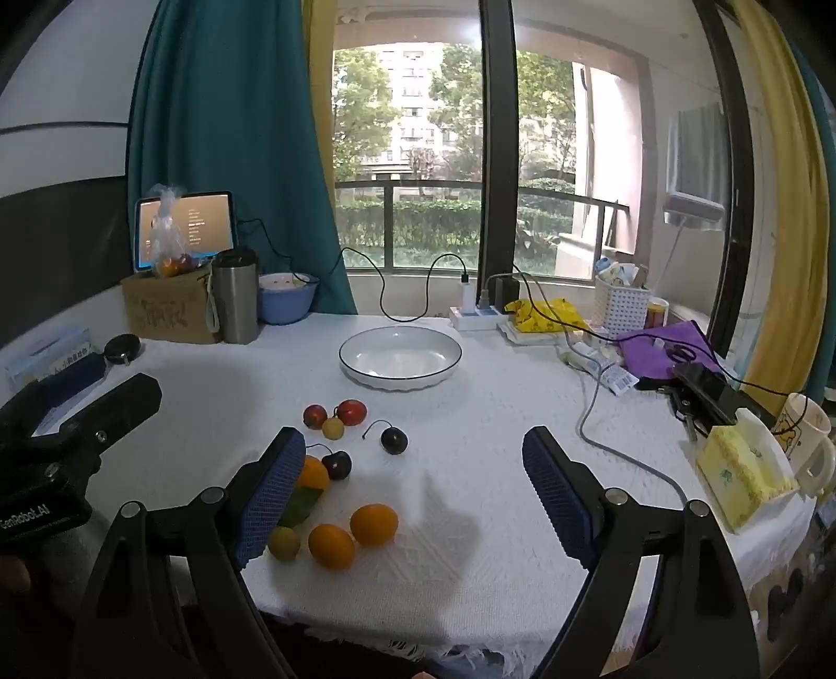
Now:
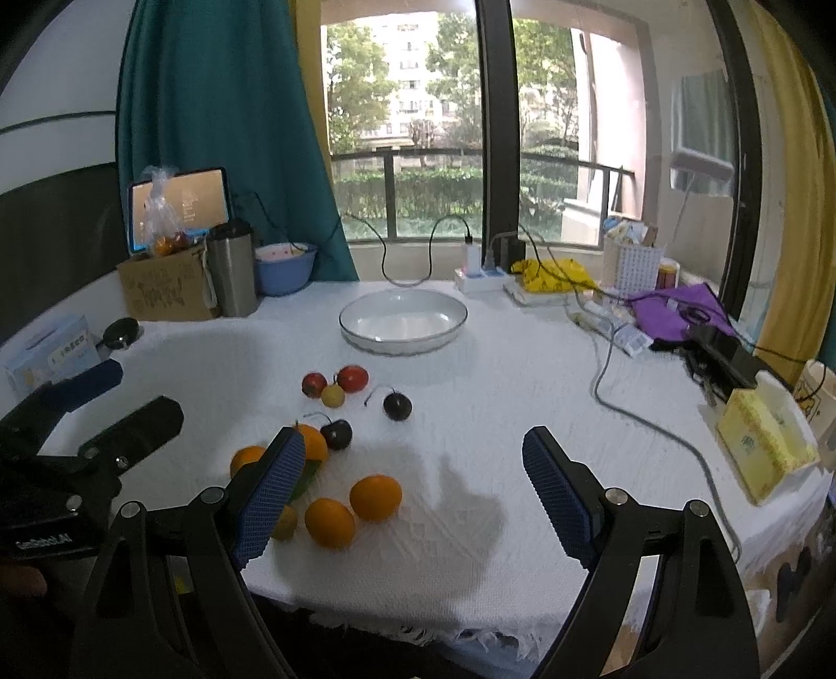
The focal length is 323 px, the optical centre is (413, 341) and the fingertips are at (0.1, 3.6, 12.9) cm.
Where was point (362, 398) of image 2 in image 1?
[360, 431]
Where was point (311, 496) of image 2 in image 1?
[313, 522]
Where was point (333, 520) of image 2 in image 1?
[334, 544]
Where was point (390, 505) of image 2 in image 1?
[387, 532]
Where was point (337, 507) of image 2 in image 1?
[338, 533]
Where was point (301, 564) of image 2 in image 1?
[303, 582]
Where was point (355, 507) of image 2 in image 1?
[355, 534]
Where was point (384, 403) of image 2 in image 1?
[382, 437]
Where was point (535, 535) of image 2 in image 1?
[521, 557]
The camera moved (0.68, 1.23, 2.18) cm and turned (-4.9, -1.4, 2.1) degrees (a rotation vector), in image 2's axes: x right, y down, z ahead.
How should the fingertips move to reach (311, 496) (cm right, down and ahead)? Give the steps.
Match in image 1: (313, 522)
Lens distortion: too large to triangulate
Depth by eye ≈ 22.1 cm
Right of the camera ≈ -8.0 cm
Down from the camera ≈ 12.1 cm
Offset = (right, down, depth) − fingertips = (-8.0, 12.1, 22.1) − (0.1, 3.6, 12.9) = (-8.1, 8.5, 9.2) cm
Would the fingertips close on that exact spot? no
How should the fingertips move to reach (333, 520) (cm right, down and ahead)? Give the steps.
Match in image 1: (334, 544)
Lens distortion: significant, but it mostly cancels in the depth
With the camera's turn undone = (334, 544) rotated by (4.9, 1.4, -2.1) degrees = (352, 509)
Parallax in x = 352 − 333 = 19 px
Pixels from centre = 352 − 413 = -61 px
Depth = (focal length × move right − pixels from centre × move ahead) / parallax = (323 × 0.68 − (-61) × 2.18) / 19 = (219.64 − (-132.98)) / 19 = 352.62 / 19 = 18.6 cm
Right of the camera ≈ -5.3 cm
Down from the camera ≈ 11.9 cm
Offset = (right, down, depth) − fingertips = (-5.3, 11.9, 18.6) − (0.1, 3.6, 12.9) = (-5.4, 8.3, 5.7) cm
Would the fingertips close on that exact spot? no
